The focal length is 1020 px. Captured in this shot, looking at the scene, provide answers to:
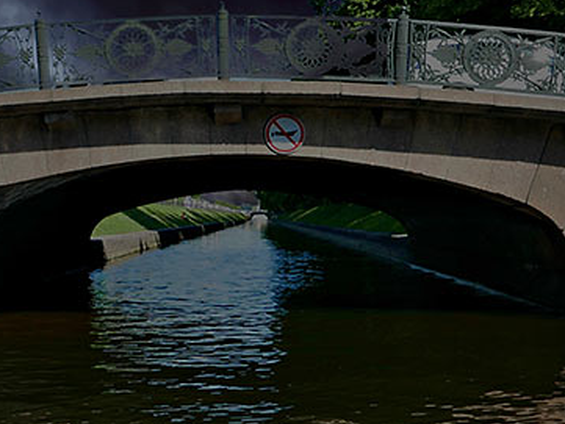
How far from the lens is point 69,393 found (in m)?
10.2

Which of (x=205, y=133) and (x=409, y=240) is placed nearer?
(x=205, y=133)

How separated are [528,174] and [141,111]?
20.1 feet

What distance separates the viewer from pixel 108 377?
11170 mm

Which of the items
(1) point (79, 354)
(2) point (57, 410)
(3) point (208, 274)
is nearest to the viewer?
(2) point (57, 410)

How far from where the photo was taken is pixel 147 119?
52.1 ft

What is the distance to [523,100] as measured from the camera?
1562 centimetres

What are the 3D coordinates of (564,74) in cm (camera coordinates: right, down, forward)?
(431, -212, 1621)

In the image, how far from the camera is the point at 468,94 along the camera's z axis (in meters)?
15.5

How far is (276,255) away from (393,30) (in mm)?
24258

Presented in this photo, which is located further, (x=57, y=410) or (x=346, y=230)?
(x=346, y=230)

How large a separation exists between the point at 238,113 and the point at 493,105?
3796 mm

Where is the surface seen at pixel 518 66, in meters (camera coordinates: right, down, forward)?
(3.59, -2.23, 16.03)

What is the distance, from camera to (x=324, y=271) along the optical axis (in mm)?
29554

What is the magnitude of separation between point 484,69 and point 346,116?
218 cm

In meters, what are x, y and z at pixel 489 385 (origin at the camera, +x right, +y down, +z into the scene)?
(2.14, 1.81, 10.90)

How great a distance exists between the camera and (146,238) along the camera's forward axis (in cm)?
4348

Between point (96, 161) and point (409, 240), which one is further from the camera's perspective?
point (409, 240)

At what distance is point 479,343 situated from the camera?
46.3 ft

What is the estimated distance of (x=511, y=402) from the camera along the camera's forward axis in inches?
393

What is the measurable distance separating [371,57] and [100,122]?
14.9ft

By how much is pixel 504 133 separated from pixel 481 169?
67 cm

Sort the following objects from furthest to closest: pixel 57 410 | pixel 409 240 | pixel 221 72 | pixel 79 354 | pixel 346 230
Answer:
pixel 346 230
pixel 409 240
pixel 221 72
pixel 79 354
pixel 57 410
